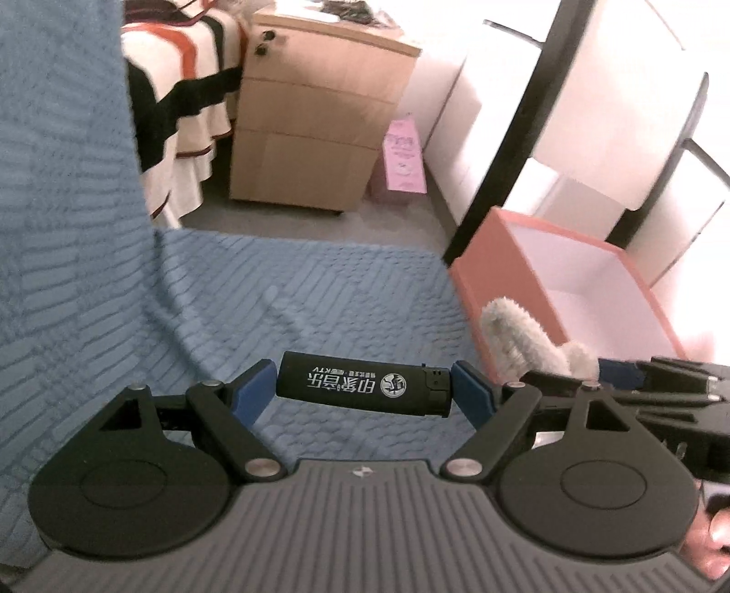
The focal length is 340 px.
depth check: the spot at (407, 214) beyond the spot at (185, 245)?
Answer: yes
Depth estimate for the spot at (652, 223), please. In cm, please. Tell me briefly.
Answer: Close to 42.7 centimetres.
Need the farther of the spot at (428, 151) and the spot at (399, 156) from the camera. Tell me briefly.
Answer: The spot at (428, 151) is the farther one.
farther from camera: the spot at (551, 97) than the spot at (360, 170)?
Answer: no
